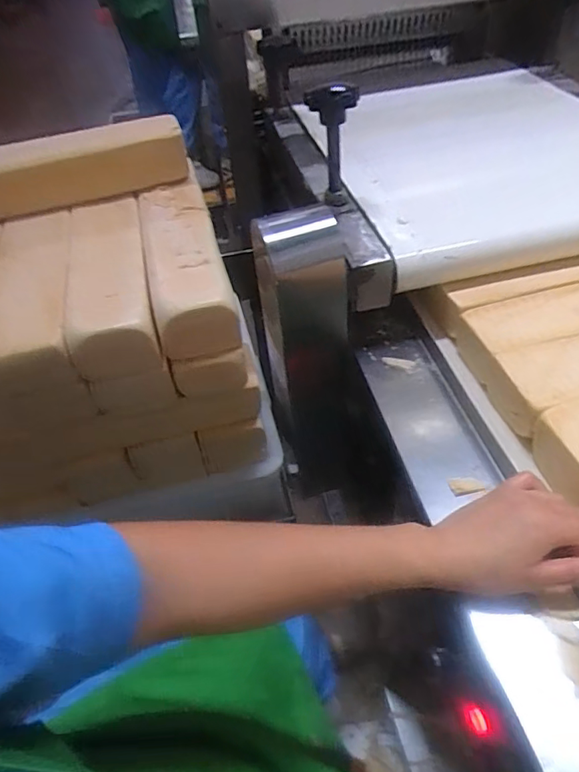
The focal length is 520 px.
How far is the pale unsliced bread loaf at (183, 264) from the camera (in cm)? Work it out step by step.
Endpoints: (161, 188), (208, 357)
Real size: about 19.3 cm
Size in pixels = sqrt((208 - 161)^2 + (357 - 188)^2) = 175 px
Distance = focal length * real size / size in pixels = 520 * 19.3 / 175 = 57.3 cm
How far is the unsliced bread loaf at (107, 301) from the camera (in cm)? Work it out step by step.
Endpoints: (88, 206), (116, 379)
Real size: about 19.2 cm
Size in pixels = sqrt((116 - 88)^2 + (379 - 206)^2) = 175 px
Distance = focal length * real size / size in pixels = 520 * 19.2 / 175 = 57.1 cm
